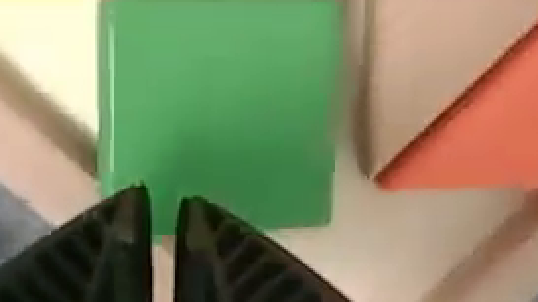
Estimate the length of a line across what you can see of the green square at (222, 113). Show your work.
Real span ~ 3.7 cm
Edge pixels: (97, 113), (339, 113)
Span in the image = 339 - 97 = 242 px
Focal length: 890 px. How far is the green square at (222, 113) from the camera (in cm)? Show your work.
Distance from the camera = focal length * real span / span in the image = 890 * 3.7 / 242 = 13.6 cm
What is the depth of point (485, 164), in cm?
14.3
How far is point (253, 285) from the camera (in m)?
0.108
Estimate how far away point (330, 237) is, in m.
0.153
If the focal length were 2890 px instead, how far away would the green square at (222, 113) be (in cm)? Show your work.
Distance from the camera = focal length * real span / span in the image = 2890 * 3.7 / 242 = 44.2 cm
